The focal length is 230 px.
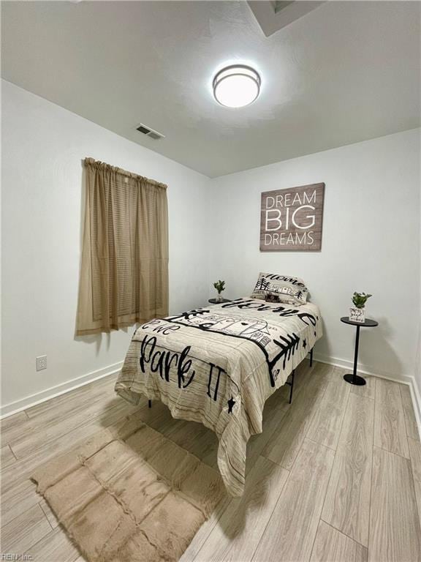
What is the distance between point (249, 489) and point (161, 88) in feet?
9.17

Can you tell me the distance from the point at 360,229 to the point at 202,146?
208cm

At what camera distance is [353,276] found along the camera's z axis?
104 inches

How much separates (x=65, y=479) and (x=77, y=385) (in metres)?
1.10

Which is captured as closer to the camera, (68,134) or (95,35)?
(95,35)

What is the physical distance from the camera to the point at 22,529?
107 centimetres

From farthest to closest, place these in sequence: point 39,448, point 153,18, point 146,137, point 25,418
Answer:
1. point 146,137
2. point 25,418
3. point 39,448
4. point 153,18

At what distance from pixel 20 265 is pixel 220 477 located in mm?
2138

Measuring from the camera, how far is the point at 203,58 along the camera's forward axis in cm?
151

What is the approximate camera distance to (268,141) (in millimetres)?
2566

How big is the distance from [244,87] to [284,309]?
6.63 feet

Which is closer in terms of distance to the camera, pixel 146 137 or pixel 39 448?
pixel 39 448

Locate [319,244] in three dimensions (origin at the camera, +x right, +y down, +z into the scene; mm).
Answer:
(1359, -453, 2838)

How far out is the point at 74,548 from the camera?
1.00 metres

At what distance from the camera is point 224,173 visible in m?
3.58

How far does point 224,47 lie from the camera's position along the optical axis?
4.69 feet

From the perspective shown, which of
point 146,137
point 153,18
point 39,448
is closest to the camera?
point 153,18

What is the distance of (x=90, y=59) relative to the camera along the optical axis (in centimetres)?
156

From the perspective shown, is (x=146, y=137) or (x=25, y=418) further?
(x=146, y=137)

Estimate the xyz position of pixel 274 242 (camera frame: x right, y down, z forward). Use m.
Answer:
(0.90, -0.54, 3.19)

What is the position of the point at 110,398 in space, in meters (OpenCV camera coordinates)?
(-0.92, 1.08, 2.09)

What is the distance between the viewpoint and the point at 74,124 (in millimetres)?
2145

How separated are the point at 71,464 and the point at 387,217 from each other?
3437mm
